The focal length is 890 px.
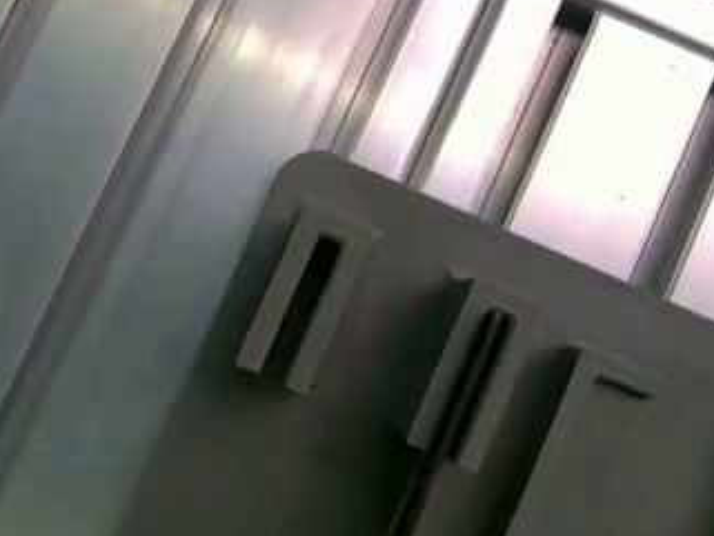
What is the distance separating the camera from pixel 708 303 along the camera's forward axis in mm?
209

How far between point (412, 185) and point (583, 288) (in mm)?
43

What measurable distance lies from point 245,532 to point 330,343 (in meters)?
0.043

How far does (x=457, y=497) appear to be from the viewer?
0.630 ft

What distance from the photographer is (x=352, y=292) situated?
7.55 inches

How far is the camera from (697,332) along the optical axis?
20.2cm

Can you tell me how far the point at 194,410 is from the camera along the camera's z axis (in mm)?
188

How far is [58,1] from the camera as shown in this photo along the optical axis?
0.191 m

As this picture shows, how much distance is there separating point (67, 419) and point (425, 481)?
3.06 inches

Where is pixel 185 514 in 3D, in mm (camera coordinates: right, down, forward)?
(-36, 52, 187)

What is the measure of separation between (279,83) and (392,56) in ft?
0.088

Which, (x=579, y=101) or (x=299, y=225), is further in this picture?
(x=579, y=101)

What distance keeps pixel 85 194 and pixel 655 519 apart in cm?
14.1

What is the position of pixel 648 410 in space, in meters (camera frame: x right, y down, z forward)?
(0.062, 0.030, 0.199)

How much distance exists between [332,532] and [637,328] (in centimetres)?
7.9

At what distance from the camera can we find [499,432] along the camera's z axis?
0.633 ft

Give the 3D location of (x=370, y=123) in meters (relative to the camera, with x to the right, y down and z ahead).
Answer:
(0.003, -0.033, 0.199)

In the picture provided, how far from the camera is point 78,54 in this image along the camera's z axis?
191 millimetres

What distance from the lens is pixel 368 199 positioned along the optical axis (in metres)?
0.193
